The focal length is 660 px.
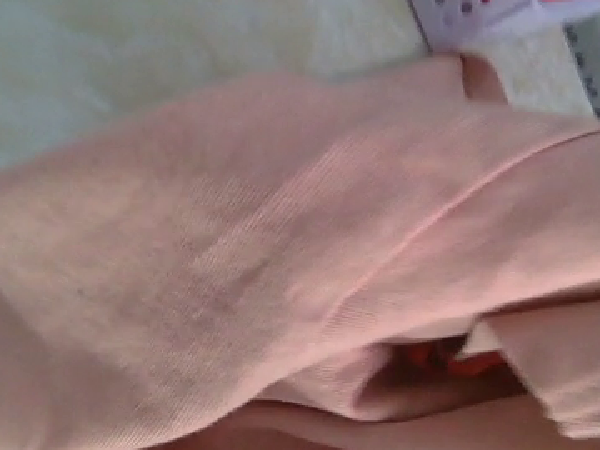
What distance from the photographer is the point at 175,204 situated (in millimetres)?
124

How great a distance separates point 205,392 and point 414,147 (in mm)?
62

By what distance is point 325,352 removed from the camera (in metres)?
0.125

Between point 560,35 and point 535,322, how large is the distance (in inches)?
21.71

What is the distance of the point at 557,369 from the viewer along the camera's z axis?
0.111 metres

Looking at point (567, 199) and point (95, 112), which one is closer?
point (567, 199)

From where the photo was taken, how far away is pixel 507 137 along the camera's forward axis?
4.35 inches

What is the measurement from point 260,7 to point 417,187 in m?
0.288

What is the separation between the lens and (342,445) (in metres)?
0.159

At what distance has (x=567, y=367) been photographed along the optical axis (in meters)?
0.111

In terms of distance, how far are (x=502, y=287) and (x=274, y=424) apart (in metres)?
0.082

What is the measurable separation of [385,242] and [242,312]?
31 millimetres

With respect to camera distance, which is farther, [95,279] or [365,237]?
[95,279]

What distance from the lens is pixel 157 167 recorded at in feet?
0.409

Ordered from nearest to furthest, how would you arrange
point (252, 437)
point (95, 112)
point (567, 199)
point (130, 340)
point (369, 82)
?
1. point (567, 199)
2. point (130, 340)
3. point (252, 437)
4. point (95, 112)
5. point (369, 82)

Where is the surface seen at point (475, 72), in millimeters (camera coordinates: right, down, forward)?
(119, -102, 457)

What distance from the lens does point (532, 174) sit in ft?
0.354

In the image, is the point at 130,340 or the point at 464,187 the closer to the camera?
the point at 464,187

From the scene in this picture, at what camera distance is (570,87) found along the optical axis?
0.590 meters

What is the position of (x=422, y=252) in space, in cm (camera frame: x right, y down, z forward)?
(2.1, 0.5, 11.3)

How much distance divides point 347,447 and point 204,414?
46 millimetres

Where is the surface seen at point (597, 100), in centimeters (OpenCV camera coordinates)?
(30.5, -12.6, 69.0)

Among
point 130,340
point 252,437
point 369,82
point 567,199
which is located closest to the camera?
point 567,199
